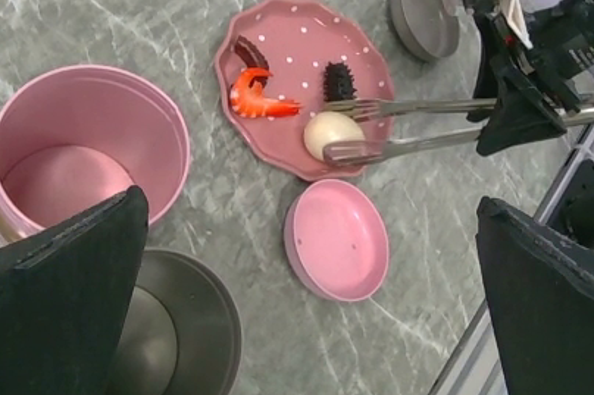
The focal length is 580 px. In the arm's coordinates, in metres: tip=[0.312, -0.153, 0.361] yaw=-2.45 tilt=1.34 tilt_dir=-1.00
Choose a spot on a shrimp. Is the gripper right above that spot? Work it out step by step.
Shrimp: pixel (249, 102)
Where the gripper would land: (113, 330)
Error right in the picture: about 0.080 m
Error up in the picture: about 0.203 m
Picture right, in the arm's axes = (cos(yaw), sin(yaw)) = (cos(-2.45), sin(-2.45)) = (-0.770, -0.638)
Picture up, in the arm's axes = (-sin(yaw), cos(yaw)) = (0.638, -0.770)
Move = error right * picture right + error up * picture up = 0.080 * (-0.770, -0.638) + 0.203 * (0.638, -0.770) = (0.068, -0.207) m
New position = tip + move = (0.312, -0.153) + (0.068, -0.207) = (0.380, -0.360) m
Length of the move = sqrt(0.068^2 + (-0.207)^2) = 0.218 m
Lined up (within 0.02 m)? 0.218 >= 0.02, so no
